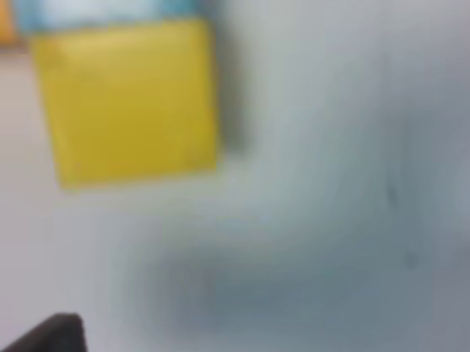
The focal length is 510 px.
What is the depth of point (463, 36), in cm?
17.4
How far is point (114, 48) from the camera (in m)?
0.12
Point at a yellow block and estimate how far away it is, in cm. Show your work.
Position in the image: (130, 92)
Endpoints: (47, 112), (214, 95)
Span in pixels = √((214 − 47)² + (112 − 95)²) = 168 px
True span ≈ 4.0 cm
Distance = focal length × true span ÷ span in pixels = 510 × 4.0 ÷ 168 = 12.1 cm
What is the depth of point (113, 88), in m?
0.12
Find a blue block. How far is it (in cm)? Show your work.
Position in the image: (36, 16)
Endpoints: (16, 16), (179, 16)
Span in pixels = 179 − 16 = 163 px
True span ≈ 3.7 cm
Distance = focal length × true span ÷ span in pixels = 510 × 3.7 ÷ 163 = 11.6 cm
